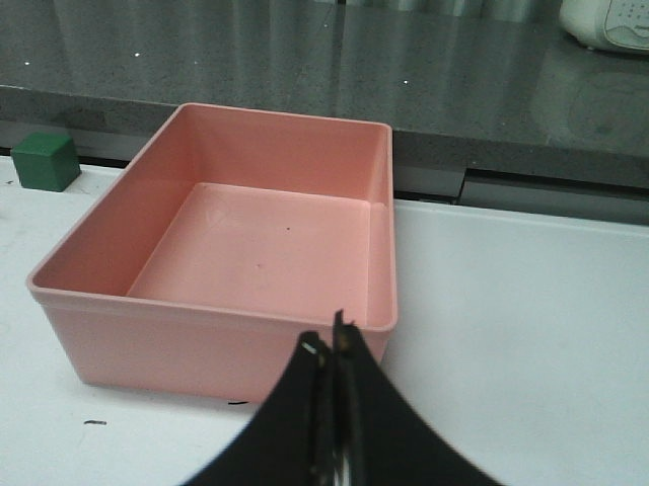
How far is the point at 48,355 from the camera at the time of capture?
40.0cm

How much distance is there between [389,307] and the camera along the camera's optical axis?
1.078 ft

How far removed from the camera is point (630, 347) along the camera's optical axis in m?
0.452

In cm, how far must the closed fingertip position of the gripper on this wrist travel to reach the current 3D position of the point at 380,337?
20.1

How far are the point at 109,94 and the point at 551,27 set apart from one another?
0.887 meters

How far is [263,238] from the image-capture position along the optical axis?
539 millimetres

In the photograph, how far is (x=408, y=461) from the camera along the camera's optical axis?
0.066m

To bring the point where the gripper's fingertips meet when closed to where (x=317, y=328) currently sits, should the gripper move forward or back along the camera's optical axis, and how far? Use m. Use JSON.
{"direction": "forward", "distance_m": 0.195}

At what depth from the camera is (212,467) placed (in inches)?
2.60

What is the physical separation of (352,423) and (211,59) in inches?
28.55

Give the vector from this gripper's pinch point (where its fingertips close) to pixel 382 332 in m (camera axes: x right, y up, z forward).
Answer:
(0.035, -0.031, 0.192)

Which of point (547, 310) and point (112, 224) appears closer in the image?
point (112, 224)

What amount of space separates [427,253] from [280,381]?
469 millimetres

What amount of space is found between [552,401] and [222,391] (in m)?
0.258

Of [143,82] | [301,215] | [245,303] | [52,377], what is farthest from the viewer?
[143,82]

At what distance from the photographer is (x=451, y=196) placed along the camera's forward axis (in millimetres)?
635

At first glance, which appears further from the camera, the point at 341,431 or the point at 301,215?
the point at 301,215

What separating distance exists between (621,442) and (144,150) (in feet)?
1.528

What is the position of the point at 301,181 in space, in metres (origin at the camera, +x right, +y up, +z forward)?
(-0.024, 0.061, 0.610)

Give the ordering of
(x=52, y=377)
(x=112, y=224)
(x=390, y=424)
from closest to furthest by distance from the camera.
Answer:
(x=390, y=424)
(x=52, y=377)
(x=112, y=224)

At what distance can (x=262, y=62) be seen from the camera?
0.737m

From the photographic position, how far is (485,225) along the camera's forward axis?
0.595 metres

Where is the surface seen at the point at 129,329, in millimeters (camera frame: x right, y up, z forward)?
(-127, -65, 332)

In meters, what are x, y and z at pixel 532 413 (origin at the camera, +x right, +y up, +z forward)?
(0.163, -0.141, 0.388)

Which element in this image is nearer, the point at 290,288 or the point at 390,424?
the point at 390,424

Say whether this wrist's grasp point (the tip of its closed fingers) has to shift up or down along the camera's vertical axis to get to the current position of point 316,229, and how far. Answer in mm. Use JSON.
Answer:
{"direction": "up", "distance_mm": 34}

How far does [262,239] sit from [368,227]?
12.4cm
